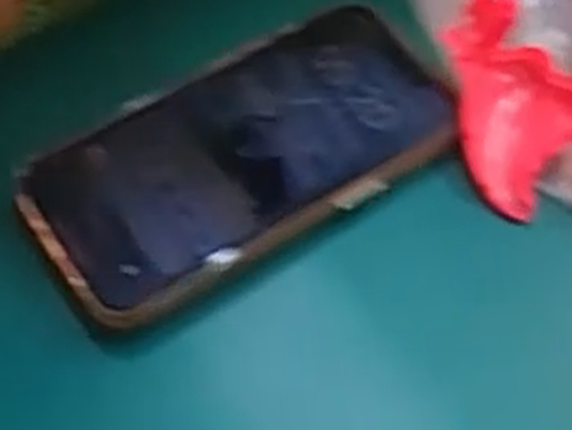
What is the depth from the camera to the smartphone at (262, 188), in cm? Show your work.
Opposite edges: (50, 267), (416, 57)
Physical size across the line of sight: about 14.6 cm
Size in the image = sqrt((416 - 50)^2 + (267 - 57)^2) = 422 px
Focal length: about 1140 px
Depth = focal length * physical size / size in the image = 1140 * 14.6 / 422 = 39.4 cm
